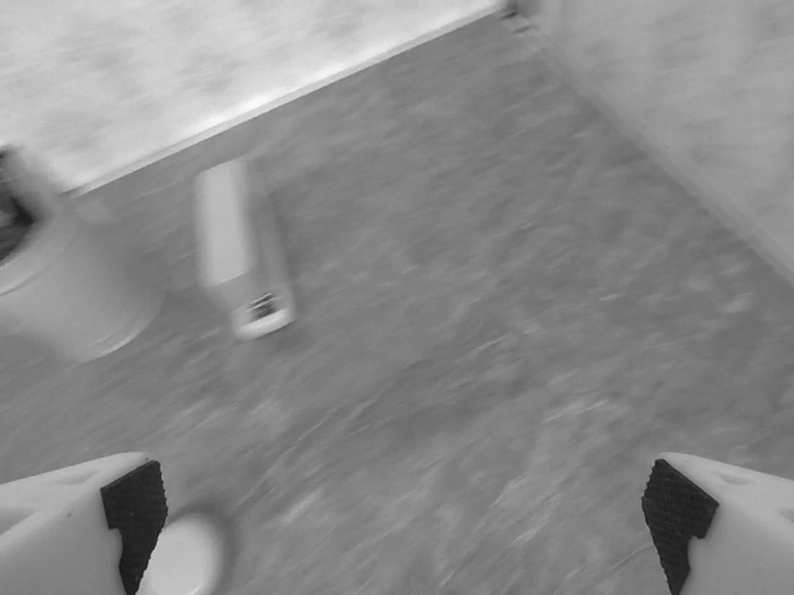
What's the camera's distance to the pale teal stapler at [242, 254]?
~0.320 m
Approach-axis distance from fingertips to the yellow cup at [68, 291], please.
~0.218 m
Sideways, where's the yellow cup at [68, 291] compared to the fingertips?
0.221 m left
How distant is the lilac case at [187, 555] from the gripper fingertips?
~0.248 m
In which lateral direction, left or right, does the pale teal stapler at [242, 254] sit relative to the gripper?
left
